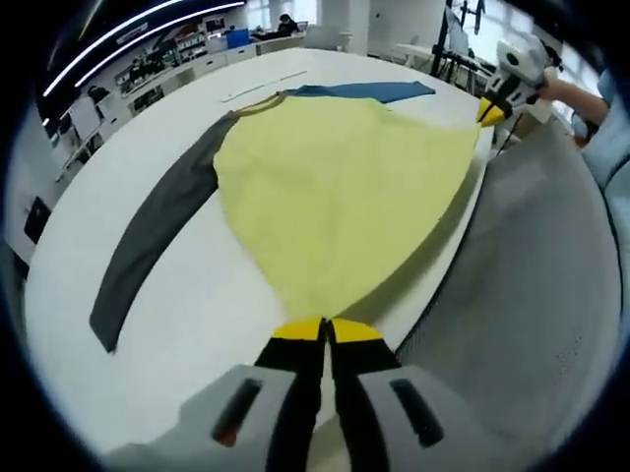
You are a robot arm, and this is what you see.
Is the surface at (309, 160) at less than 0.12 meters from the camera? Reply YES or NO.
NO
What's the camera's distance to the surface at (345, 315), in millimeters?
159
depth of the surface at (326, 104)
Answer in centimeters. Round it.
34
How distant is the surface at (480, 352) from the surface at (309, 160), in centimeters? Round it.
30
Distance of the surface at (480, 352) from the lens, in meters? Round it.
0.13
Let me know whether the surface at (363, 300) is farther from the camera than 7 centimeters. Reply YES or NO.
YES
